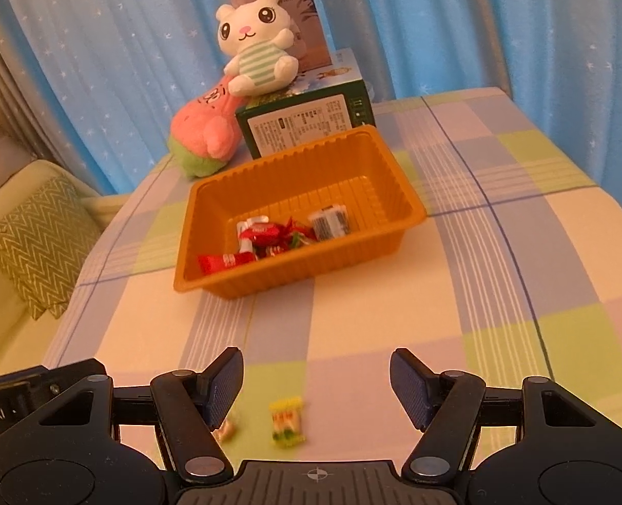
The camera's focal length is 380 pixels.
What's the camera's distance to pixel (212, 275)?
about 15.3 in
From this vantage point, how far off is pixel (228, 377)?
about 4.4 in
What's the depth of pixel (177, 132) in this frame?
about 26.2 in
